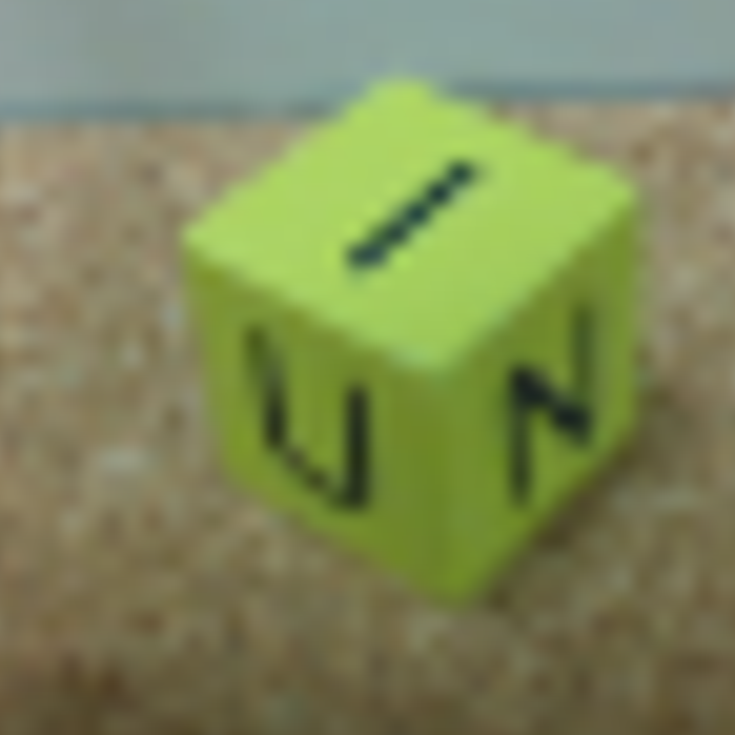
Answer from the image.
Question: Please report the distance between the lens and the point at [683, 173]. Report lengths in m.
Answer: 0.269 m.

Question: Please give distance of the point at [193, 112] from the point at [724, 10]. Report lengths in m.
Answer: 0.070 m.

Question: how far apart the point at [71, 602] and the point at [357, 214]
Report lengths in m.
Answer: 0.051 m.

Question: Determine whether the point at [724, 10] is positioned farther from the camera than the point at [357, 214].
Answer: Yes.

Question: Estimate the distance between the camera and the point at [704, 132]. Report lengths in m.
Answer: 0.275 m.

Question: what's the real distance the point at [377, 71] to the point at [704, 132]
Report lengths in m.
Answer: 0.043 m.

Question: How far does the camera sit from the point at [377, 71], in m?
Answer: 0.282 m.

